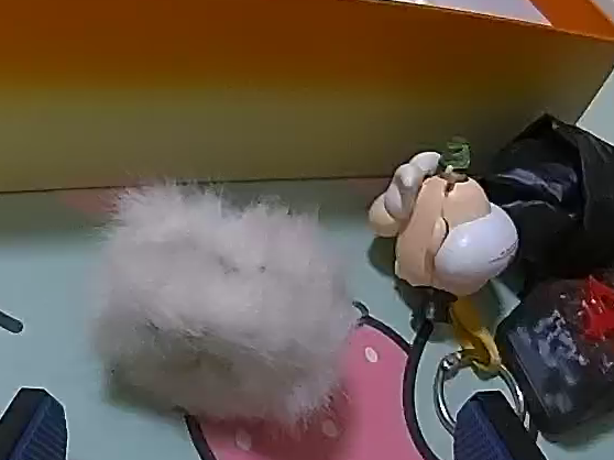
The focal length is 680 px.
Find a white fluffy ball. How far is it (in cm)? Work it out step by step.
Location: (217, 311)
Edge pixels: (97, 283), (349, 336)
Size in pixels = √((349 - 97)² + (336 - 283)²) = 258 px
True size ≈ 5.3 cm
Depth = focal length × true size / size in pixels = 680 × 5.3 / 258 = 14.0 cm
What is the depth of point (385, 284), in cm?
19.3
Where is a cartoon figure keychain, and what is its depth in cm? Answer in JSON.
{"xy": [448, 229], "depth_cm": 16.6}
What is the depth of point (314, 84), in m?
0.18
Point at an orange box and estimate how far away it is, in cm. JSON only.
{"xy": [217, 86], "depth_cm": 17.0}
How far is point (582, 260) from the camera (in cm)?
17.4
